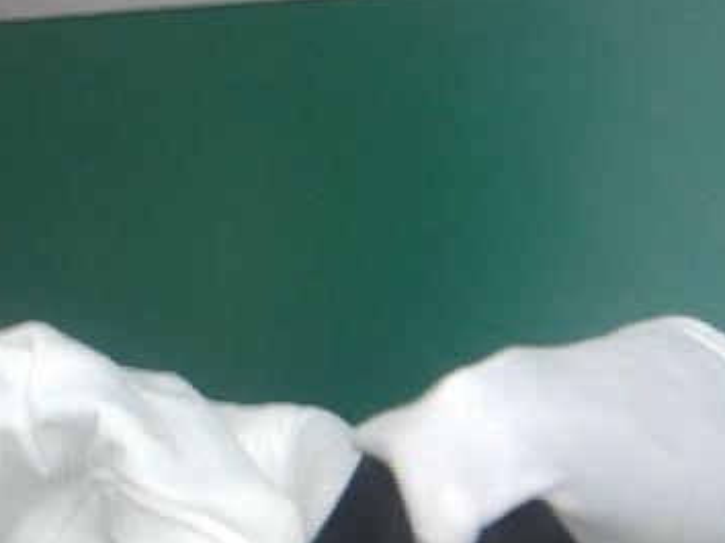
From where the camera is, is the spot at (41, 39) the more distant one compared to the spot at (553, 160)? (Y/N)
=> Y
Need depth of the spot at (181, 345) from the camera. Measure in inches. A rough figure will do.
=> Around 21 inches.
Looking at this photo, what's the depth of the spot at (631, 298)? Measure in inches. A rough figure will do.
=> Approximately 18 inches.
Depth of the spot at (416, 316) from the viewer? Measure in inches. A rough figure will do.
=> Its depth is about 20 inches.
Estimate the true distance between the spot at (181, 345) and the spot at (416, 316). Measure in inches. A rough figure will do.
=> Roughly 5 inches.
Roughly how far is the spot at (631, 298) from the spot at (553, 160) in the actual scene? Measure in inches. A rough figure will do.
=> 3 inches or so.
